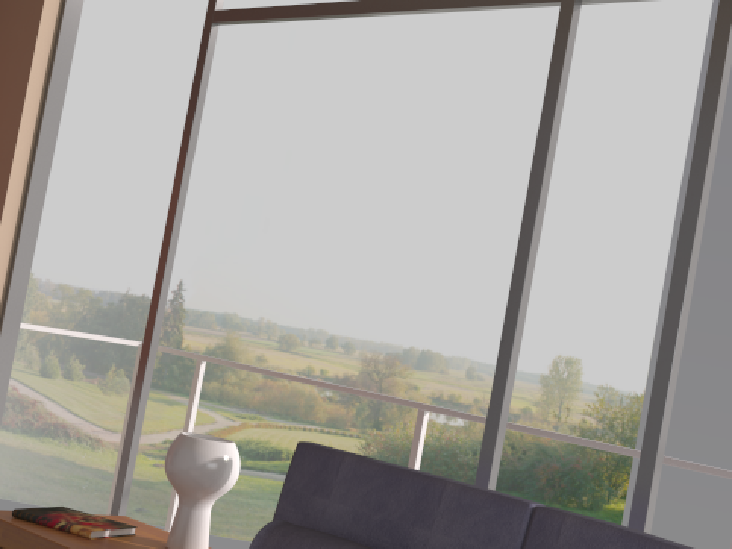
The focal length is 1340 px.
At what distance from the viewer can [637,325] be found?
23.5 m

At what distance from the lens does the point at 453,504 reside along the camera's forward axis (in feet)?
11.2

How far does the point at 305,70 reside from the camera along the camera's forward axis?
22.9 meters

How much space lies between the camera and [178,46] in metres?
22.7

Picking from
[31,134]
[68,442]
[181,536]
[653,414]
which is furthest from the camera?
[68,442]

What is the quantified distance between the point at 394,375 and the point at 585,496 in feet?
12.9

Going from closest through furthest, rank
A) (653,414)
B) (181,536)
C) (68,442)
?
(653,414) < (181,536) < (68,442)

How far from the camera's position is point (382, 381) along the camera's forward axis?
75.3ft

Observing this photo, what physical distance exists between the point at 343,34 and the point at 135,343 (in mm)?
17364

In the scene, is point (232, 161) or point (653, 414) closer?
point (653, 414)

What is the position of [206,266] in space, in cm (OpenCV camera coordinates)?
(-269, -14, 2264)

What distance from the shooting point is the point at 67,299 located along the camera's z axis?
22319 mm

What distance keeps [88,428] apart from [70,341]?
1474mm

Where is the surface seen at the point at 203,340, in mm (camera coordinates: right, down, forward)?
(-2738, 1113, 22589)

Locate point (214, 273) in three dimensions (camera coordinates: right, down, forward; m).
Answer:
(-2.57, -0.01, 22.65)

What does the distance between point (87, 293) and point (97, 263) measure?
1.76ft

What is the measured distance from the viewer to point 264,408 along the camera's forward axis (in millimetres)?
22681

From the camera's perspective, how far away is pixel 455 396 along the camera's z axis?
23.1m

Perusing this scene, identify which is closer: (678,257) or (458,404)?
(678,257)

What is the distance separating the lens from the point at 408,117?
75.9ft

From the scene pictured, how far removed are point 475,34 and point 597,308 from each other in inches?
205

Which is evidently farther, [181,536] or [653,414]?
[181,536]

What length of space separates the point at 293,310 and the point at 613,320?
557cm
